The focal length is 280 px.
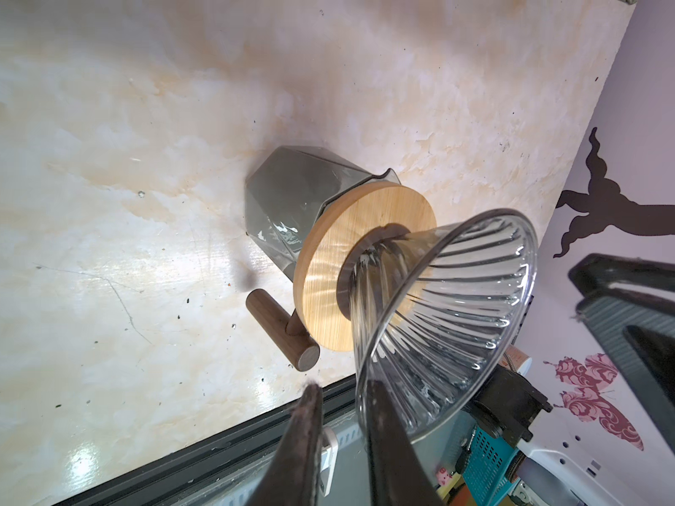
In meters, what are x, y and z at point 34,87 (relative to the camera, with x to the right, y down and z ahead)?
(-0.149, -0.076, 0.138)

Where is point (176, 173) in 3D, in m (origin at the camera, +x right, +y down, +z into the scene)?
(-0.105, -0.049, 0.185)

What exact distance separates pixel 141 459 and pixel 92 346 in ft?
0.403

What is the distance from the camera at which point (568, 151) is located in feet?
1.603

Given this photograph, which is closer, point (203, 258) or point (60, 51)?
point (60, 51)

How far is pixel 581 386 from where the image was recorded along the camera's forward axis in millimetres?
612

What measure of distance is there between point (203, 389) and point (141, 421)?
48 millimetres

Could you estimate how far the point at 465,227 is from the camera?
0.313 feet

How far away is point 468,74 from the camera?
0.289m

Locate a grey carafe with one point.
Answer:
(297, 201)

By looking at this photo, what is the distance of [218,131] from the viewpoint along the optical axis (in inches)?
7.41

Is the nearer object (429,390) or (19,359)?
(429,390)

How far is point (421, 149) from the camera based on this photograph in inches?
11.57

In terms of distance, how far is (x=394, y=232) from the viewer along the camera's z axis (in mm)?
160

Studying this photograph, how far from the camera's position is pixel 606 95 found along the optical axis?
51.6cm

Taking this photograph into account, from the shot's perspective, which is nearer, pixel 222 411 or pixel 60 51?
pixel 60 51

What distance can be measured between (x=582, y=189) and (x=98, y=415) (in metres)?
0.805

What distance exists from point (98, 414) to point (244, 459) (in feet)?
0.550
